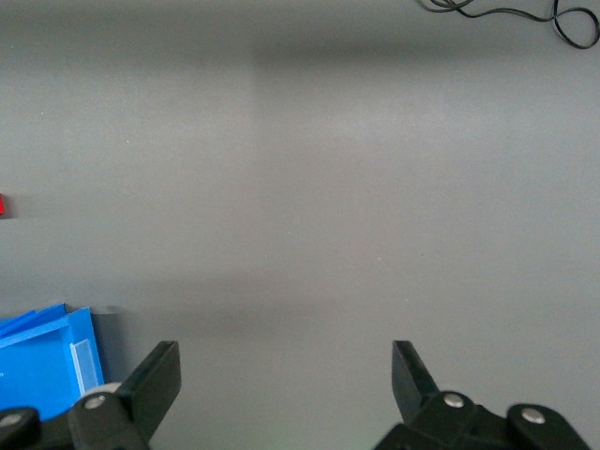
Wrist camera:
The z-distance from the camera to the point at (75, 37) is 56.6cm.
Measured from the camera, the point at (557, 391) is 62.2cm away.
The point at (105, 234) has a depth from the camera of 61.3cm.
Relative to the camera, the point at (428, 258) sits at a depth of 59.8cm.
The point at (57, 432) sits 10.0cm from the camera.
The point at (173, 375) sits 14.7cm from the camera.
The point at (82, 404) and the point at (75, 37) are 64.9cm apart.
